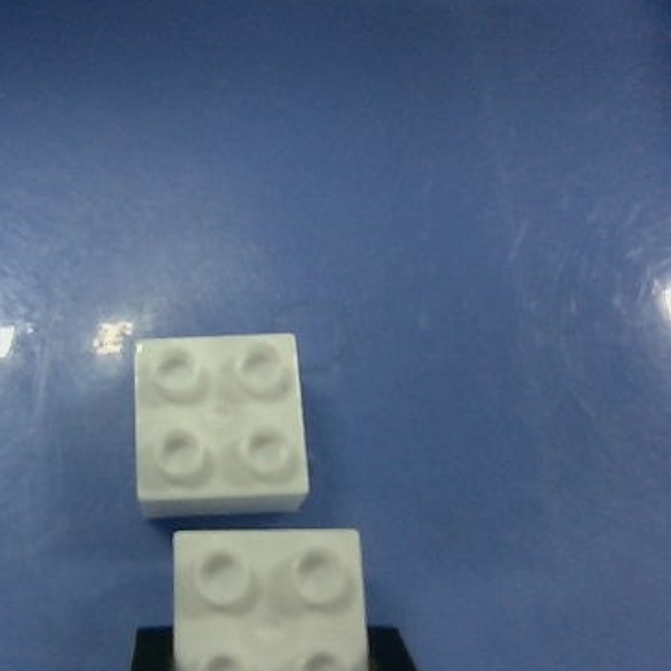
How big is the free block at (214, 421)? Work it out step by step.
Actual size ≈ 3.1 cm
Edges: (135, 421), (302, 421)
Size in pixels = 302 - 135 = 167 px
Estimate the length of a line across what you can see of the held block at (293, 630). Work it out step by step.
Actual size ≈ 3.2 cm
Edges: (174, 632), (367, 629)
Size in pixels = √((367 - 174)² + (632 - 629)²) = 193 px
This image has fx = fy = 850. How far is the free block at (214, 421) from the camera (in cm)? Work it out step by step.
Distance = focal length × actual size / size in pixels = 850 × 3.1 / 167 = 15.8 cm
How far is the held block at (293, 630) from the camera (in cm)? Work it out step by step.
Distance = focal length × actual size / size in pixels = 850 × 3.2 / 193 = 14.1 cm
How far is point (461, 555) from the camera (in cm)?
17.3
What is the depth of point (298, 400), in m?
0.162
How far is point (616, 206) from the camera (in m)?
0.201
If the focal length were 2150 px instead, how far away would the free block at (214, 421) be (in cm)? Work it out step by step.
Distance = focal length × actual size / size in pixels = 2150 × 3.1 / 167 = 39.9 cm
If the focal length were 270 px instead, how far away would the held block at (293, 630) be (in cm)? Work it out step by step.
Distance = focal length × actual size / size in pixels = 270 × 3.2 / 193 = 4.5 cm
